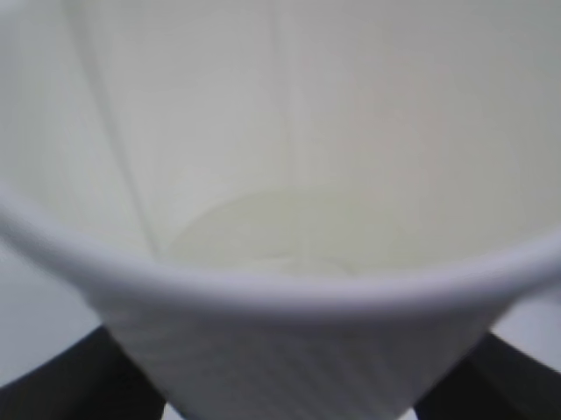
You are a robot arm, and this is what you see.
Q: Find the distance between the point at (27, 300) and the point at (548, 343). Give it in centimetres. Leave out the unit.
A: 41.8
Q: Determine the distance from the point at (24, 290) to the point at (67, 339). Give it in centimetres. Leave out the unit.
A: 7.6
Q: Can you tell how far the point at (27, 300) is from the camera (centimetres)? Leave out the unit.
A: 37.7
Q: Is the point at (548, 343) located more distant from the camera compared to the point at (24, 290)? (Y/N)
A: N
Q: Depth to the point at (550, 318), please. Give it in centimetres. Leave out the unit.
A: 33.2
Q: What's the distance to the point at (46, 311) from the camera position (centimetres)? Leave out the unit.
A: 36.7
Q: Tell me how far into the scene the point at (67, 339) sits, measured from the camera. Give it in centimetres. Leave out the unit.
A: 34.5
